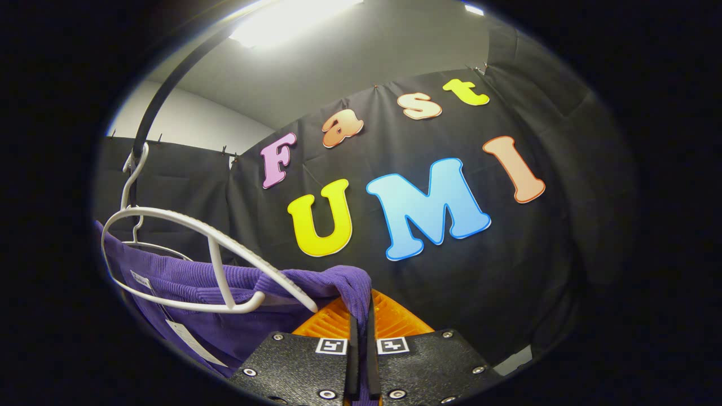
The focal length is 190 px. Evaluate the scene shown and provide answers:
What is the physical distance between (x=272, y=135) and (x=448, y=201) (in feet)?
3.61

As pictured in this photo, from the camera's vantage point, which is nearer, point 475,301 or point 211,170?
point 475,301

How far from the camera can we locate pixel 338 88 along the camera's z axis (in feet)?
6.02

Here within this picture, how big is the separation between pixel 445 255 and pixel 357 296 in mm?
414

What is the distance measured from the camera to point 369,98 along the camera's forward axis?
0.79 meters

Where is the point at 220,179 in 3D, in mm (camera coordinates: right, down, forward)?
(-985, -216, 959)

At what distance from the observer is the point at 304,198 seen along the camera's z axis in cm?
73.6

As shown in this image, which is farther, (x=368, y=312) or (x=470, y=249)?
(x=470, y=249)

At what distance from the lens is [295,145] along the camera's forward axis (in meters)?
0.88

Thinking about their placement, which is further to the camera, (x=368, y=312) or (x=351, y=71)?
(x=351, y=71)

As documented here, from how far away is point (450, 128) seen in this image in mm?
559

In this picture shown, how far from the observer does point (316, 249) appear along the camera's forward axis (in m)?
0.63

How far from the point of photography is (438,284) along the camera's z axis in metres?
0.43

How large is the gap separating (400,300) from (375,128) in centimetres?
72.2

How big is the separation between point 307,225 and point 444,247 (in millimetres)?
502

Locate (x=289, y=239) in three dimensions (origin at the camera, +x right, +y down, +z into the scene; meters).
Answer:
(-0.299, 0.151, 0.691)

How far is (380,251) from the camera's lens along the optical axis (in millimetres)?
523
